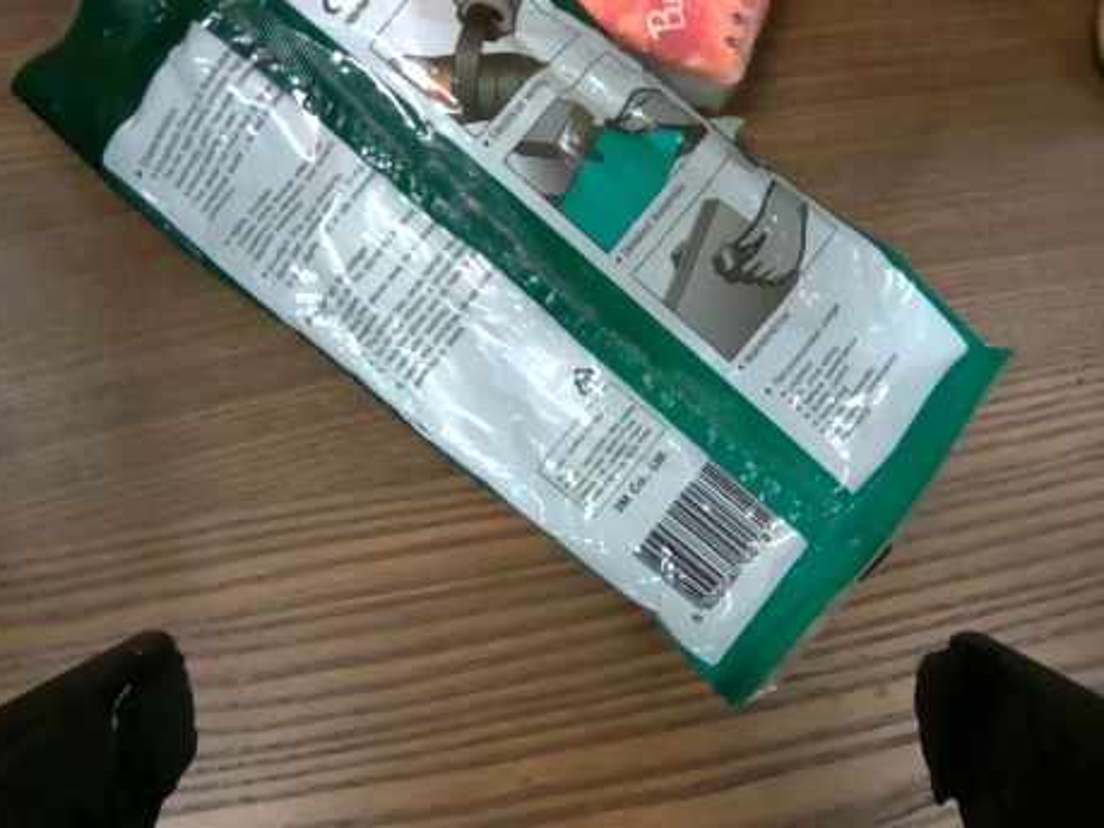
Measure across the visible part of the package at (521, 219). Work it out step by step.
Real size: about 12.0 cm
Edges: (378, 393), (643, 72)
Size in the image = sqrt((643 - 378)^2 + (393 - 72)^2) = 416 px
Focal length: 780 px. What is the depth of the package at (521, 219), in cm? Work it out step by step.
Depth = focal length * real size / size in the image = 780 * 12.0 / 416 = 22.5 cm
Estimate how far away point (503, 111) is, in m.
0.215
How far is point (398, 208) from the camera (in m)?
0.216
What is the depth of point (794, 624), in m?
0.238
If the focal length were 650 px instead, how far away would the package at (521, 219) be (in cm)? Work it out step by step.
Depth = focal length * real size / size in the image = 650 * 12.0 / 416 = 18.8 cm
